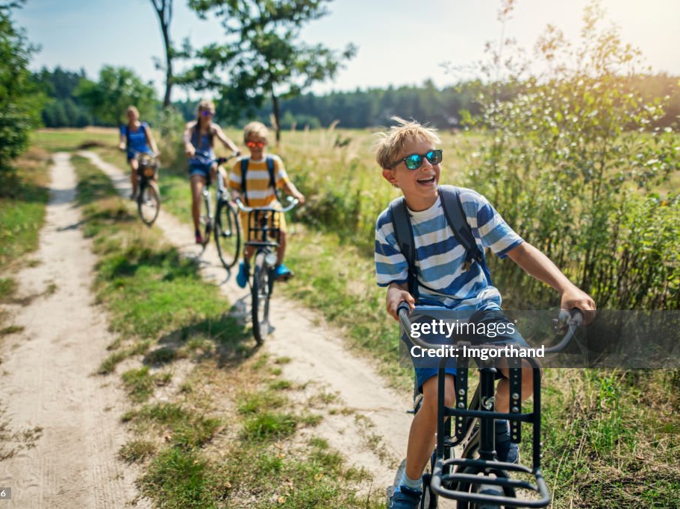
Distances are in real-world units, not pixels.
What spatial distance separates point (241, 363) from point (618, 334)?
3714 millimetres

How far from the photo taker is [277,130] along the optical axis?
1435 cm

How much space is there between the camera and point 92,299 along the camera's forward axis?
587 centimetres

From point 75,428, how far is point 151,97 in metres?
41.5

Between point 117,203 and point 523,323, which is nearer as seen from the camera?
point 523,323

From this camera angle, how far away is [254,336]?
188 inches

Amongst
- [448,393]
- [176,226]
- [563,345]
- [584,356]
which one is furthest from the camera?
[176,226]

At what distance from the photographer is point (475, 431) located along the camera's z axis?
216 centimetres

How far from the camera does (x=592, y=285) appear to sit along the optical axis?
460cm

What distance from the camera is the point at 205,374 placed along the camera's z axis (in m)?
4.17

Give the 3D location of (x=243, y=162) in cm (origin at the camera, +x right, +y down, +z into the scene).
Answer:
(-121, -116, 530)

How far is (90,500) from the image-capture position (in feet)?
9.10

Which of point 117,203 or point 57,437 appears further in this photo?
point 117,203

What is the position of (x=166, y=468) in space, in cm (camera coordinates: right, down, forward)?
(-123, 151, 296)

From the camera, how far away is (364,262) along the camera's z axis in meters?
7.09

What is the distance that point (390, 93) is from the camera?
190 feet

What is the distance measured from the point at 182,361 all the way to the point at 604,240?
4490mm

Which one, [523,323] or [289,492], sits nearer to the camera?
[289,492]

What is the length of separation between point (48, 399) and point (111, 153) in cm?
2539

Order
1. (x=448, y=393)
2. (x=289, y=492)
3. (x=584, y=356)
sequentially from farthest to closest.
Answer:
(x=584, y=356)
(x=289, y=492)
(x=448, y=393)

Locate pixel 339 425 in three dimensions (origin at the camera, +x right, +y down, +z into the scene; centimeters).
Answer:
(-1, 144, 358)

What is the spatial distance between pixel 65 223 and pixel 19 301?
14.9 ft

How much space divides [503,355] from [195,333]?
393 centimetres
